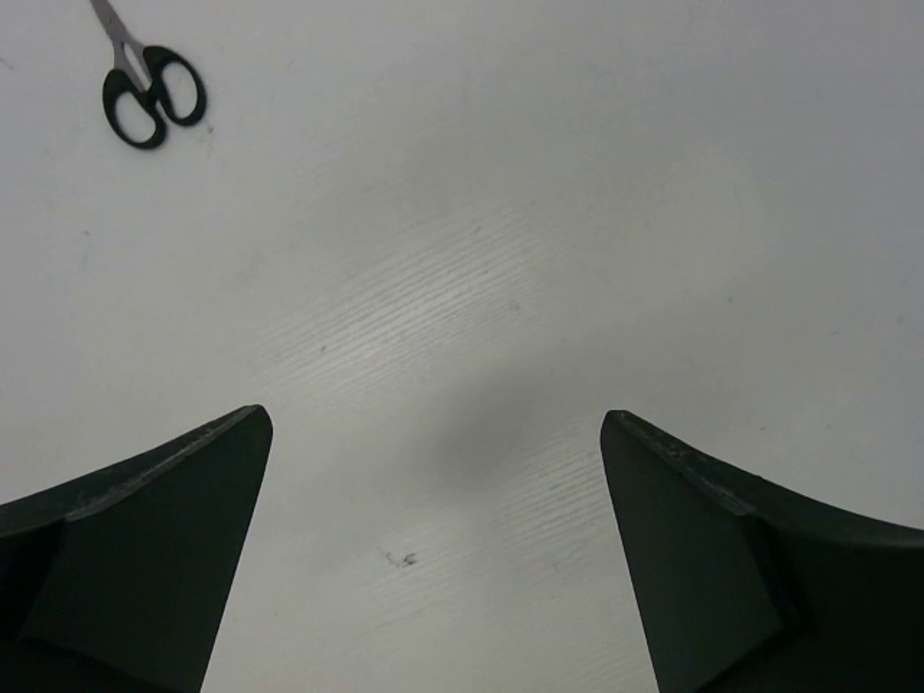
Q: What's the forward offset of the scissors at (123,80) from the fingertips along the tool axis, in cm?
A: 24.8 cm
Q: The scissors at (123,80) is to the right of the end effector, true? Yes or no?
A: No
